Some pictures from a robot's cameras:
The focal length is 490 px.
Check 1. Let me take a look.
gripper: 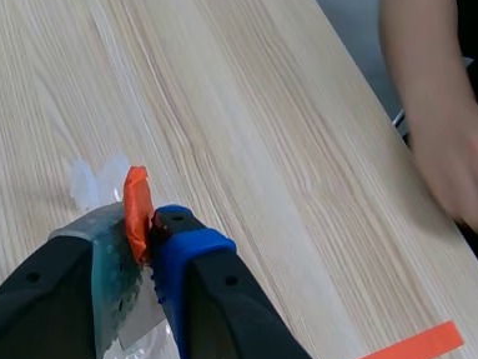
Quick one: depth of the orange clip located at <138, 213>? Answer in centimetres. 11.7
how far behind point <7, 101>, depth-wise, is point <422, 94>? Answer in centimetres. 8.5
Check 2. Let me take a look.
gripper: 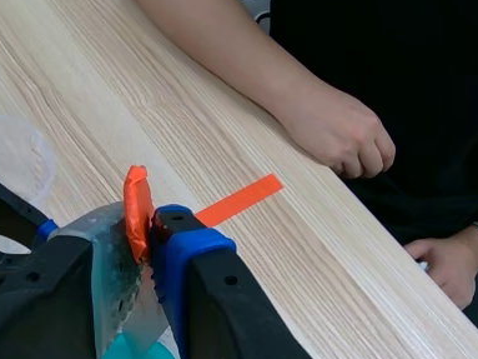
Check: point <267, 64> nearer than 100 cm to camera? Yes.
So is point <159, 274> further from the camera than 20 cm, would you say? No.
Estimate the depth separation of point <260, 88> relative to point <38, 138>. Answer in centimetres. 18.4
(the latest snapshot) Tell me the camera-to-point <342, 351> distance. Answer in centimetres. 42.6
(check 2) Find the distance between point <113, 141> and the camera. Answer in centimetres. 47.8
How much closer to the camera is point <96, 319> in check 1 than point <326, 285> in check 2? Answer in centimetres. 35.3
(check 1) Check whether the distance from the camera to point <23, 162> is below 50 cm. Yes.
